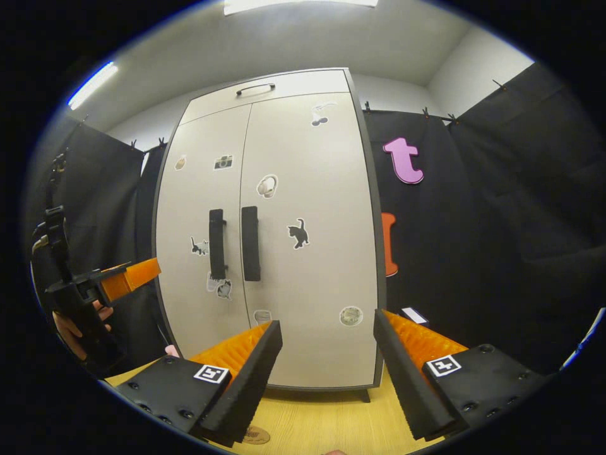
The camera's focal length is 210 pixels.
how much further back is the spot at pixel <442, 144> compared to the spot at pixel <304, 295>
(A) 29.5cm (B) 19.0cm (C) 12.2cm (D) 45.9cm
D
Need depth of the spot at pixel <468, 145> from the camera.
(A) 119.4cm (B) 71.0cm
B
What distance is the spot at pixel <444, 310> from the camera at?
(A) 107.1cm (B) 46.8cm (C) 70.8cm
C
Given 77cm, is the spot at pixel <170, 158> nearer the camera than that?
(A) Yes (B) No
A
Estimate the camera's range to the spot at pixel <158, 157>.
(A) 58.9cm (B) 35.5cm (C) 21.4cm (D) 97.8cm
D
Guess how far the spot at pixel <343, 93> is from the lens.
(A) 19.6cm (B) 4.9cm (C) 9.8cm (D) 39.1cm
D
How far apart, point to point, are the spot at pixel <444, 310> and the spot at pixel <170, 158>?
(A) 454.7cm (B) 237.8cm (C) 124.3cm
C
